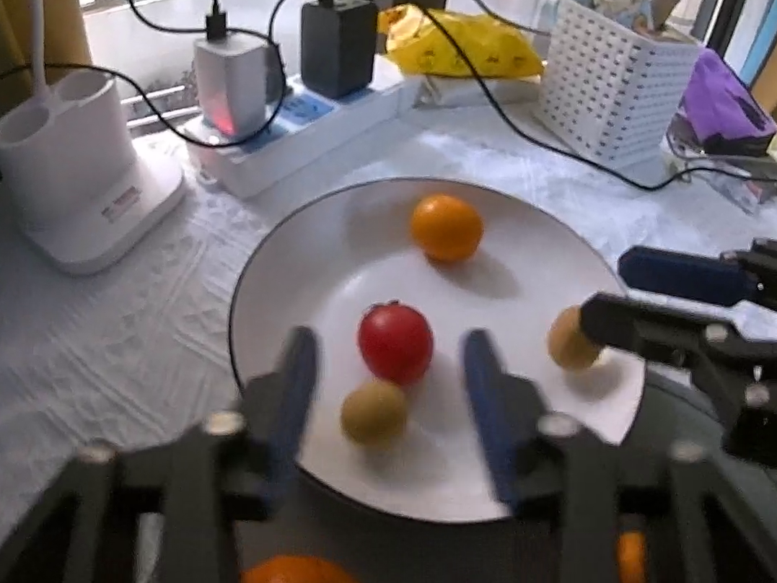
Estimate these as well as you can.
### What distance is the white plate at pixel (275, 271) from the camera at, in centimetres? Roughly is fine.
19 cm.

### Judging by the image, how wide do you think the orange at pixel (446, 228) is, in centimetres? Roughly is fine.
That'd be about 4 cm.

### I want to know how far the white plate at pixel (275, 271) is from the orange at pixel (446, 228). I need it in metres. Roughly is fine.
It comes to 0.08 m.

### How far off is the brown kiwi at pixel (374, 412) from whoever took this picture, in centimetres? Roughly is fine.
Somewhere near 14 cm.

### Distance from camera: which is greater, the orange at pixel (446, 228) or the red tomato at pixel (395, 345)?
The orange is further.

